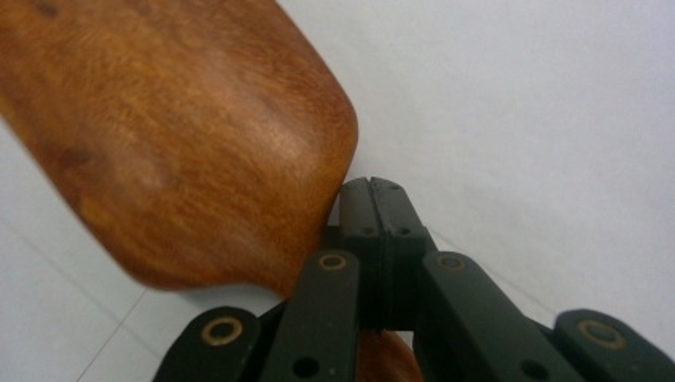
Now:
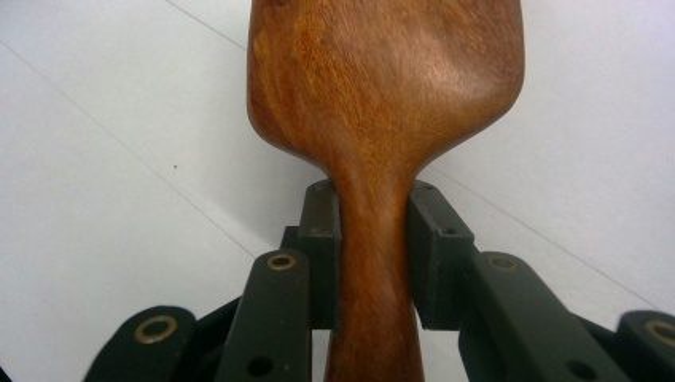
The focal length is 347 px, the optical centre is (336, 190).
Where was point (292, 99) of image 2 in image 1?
moved
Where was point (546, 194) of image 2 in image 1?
[474, 184]
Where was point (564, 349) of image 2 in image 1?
on the gripper
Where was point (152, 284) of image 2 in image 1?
out of view
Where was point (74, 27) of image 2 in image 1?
out of view
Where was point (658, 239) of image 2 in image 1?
[621, 244]
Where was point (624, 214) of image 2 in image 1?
[580, 209]
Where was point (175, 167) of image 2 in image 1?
out of view
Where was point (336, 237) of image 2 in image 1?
on the gripper
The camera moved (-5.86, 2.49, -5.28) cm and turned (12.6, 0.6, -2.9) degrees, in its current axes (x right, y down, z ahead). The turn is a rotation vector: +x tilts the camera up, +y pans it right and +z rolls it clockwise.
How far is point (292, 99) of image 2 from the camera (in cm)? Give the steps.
Match in image 1: it moved, so can't triangulate
Estimated depth ~ 9.0 cm
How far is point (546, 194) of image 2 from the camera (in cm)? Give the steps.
Match in image 1: (474, 184)
Lens distortion: small
With the camera's turn undone = (474, 184) rotated by (-12.6, -0.6, 2.9) degrees = (471, 268)
Shift in x = 471 - 546 = -75 px
Pixels from centre = 471 - 336 = 135 px
Depth = (focal length * move right - pixels from centre * move ahead) / shift = (347 * (-5.86) - 135 * (-5.28)) / (-75) = (-2033.42 - (-712.8)) / (-75) = -1320.62 / (-75) = 17.6 cm
